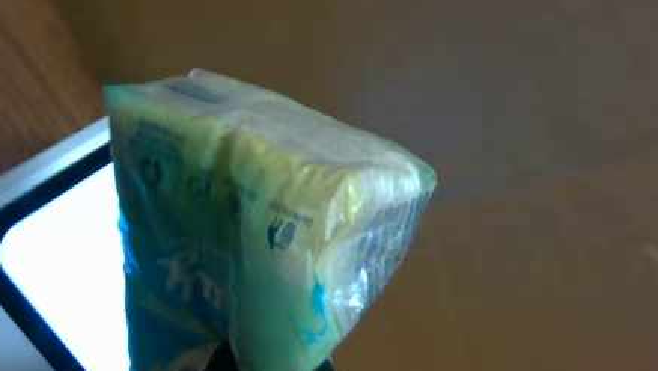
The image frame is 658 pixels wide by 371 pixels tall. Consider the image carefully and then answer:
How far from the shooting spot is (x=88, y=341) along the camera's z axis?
0.143 metres

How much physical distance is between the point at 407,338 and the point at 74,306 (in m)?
0.163

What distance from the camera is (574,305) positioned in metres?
0.210

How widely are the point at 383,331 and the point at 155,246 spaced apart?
0.187 meters

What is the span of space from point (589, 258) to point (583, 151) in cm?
4.4

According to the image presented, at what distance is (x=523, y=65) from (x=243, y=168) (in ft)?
0.486

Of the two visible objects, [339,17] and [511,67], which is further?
[339,17]

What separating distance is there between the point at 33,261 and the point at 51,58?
0.480 ft

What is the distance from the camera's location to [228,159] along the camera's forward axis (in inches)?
2.94

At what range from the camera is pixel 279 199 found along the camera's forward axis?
7.0 cm

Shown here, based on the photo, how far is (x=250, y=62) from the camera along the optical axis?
0.767 ft

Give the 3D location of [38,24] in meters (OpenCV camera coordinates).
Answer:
(-0.149, -0.082, 0.237)

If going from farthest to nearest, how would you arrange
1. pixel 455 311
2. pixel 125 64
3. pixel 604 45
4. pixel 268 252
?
1. pixel 125 64
2. pixel 455 311
3. pixel 604 45
4. pixel 268 252

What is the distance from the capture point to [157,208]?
3.34 inches

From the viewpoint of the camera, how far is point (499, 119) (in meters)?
0.197

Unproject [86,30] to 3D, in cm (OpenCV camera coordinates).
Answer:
(-13.4, -8.5, 25.8)

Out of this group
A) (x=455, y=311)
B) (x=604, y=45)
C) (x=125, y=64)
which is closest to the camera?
(x=604, y=45)

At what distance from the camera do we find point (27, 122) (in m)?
0.216

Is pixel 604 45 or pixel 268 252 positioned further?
pixel 604 45

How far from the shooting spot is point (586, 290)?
20.5cm

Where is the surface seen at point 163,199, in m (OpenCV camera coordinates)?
(-0.029, 0.003, 0.084)

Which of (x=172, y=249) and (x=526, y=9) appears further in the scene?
(x=526, y=9)

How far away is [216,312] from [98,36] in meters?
0.229
